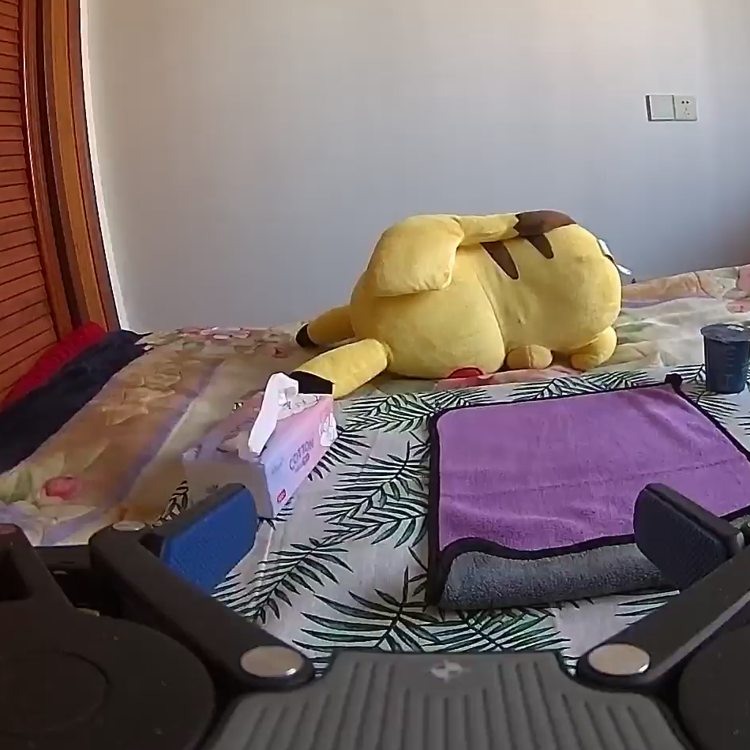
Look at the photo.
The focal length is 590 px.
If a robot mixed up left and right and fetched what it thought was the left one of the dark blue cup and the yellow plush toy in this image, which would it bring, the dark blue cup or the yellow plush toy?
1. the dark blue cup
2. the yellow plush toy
1.

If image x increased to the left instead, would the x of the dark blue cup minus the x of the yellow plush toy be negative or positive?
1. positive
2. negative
2.

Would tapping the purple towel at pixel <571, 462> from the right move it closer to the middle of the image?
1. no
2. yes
2.

